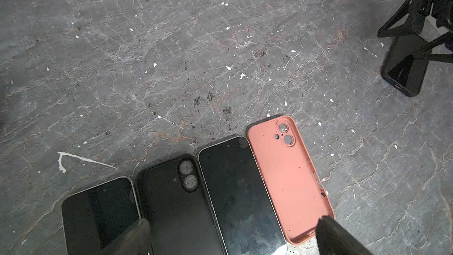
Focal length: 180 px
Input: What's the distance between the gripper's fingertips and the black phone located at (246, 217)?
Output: 14.7 cm
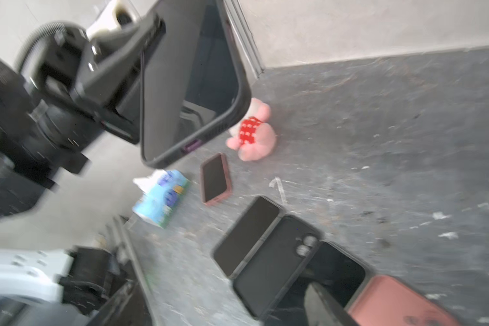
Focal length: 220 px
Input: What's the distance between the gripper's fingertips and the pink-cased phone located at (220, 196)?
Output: 40.7 cm
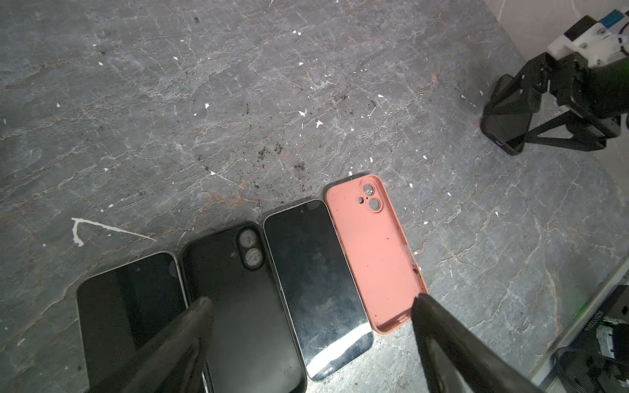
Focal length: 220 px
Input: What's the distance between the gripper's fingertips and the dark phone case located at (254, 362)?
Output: 14.3 cm
